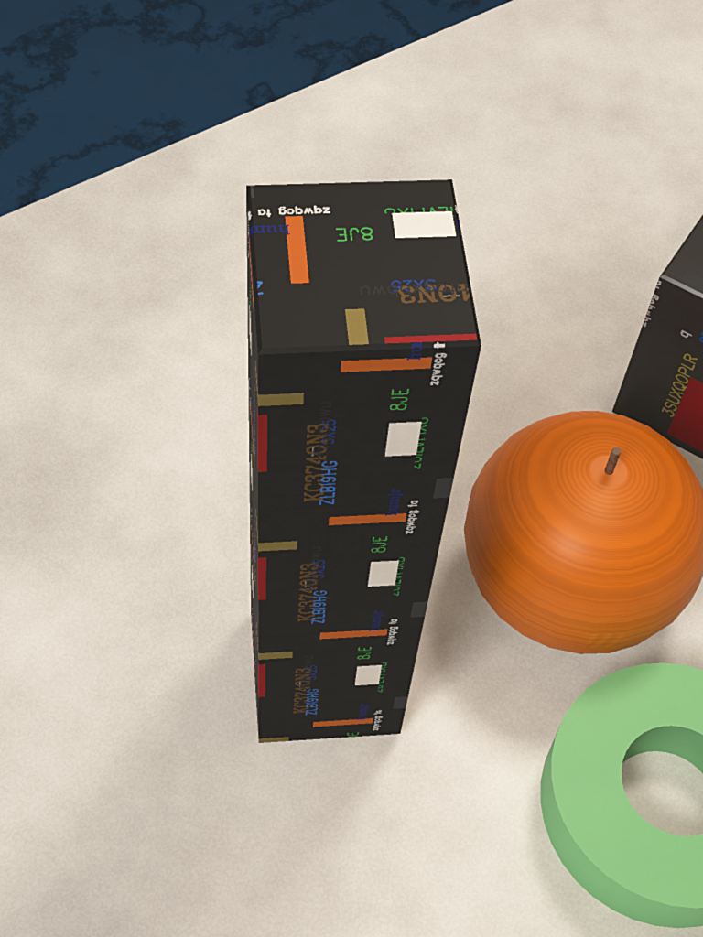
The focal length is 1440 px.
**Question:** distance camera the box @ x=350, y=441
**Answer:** 29.2 cm.

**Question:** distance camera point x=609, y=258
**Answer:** 53.1 cm.

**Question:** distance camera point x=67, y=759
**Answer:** 41.5 cm.

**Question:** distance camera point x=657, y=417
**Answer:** 48.0 cm.

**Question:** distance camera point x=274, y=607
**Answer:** 34.9 cm.

